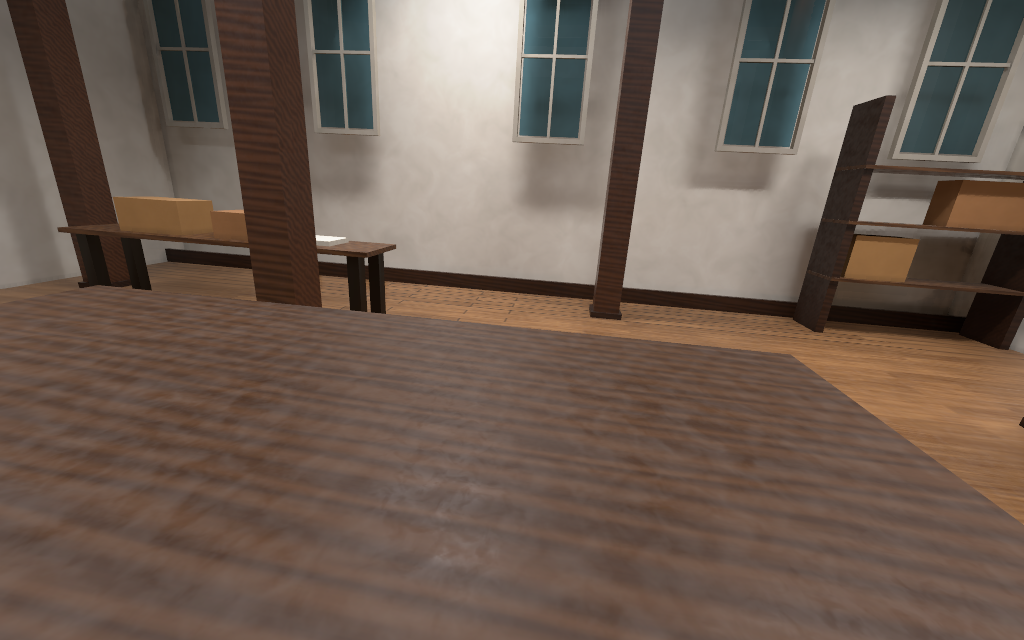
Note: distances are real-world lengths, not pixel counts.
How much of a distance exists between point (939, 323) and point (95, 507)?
21.727 feet

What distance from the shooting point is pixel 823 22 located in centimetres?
385.1

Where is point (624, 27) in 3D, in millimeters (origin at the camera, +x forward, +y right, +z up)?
(4318, 1210, 3146)

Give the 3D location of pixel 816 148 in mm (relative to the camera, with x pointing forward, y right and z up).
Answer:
(4396, 3334, 1878)

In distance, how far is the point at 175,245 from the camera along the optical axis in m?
5.732

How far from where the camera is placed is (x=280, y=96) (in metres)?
2.152

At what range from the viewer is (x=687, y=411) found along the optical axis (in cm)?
87.8

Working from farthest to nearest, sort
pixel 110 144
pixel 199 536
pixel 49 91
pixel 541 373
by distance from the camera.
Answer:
pixel 110 144, pixel 49 91, pixel 541 373, pixel 199 536

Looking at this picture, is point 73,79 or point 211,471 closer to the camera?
point 211,471

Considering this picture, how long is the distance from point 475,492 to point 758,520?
416mm

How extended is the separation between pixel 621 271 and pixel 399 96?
3.397m

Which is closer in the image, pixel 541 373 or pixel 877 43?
pixel 541 373

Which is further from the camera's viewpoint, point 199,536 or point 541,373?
point 541,373

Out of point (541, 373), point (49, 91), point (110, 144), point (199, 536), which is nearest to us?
point (199, 536)

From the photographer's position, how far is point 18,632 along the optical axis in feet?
1.283

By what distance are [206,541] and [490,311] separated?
3.744 metres

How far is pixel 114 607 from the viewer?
418 mm

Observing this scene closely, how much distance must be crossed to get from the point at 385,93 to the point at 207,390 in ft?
16.466

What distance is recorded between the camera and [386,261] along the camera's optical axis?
5.487m

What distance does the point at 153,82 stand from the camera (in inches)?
205.26

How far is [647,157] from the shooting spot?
15.278 feet

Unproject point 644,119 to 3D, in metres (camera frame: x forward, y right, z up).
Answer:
(3.643, 1.202, 1.819)

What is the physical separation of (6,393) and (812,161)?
5.961m
